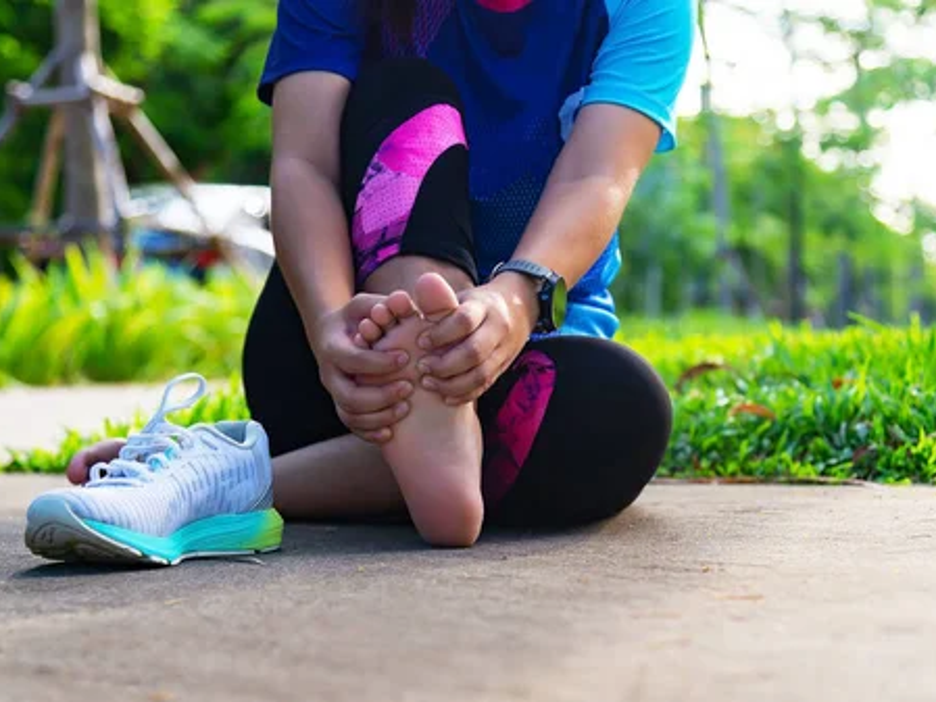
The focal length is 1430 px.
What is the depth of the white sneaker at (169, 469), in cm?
189.8
